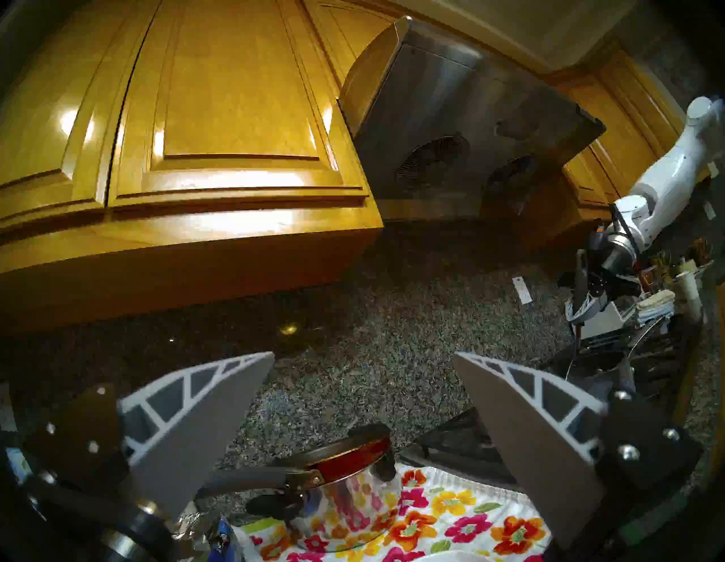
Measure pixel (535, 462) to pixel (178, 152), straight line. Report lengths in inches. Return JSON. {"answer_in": 20.4}
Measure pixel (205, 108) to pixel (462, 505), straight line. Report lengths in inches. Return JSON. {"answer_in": 29.2}
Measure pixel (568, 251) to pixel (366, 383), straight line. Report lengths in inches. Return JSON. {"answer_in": 52.3}
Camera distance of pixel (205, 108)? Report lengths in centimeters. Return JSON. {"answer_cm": 42.4}
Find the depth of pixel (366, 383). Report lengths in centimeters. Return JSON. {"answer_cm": 67.9}
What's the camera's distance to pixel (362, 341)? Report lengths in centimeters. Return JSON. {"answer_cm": 71.4}
